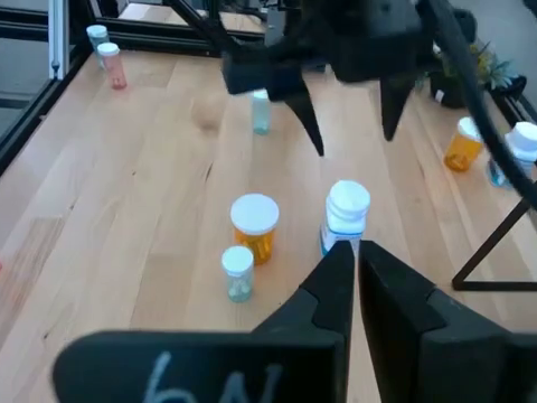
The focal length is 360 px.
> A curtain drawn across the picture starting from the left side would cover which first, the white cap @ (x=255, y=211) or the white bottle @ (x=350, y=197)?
the white cap
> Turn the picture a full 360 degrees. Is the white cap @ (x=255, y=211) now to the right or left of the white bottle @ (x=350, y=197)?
left
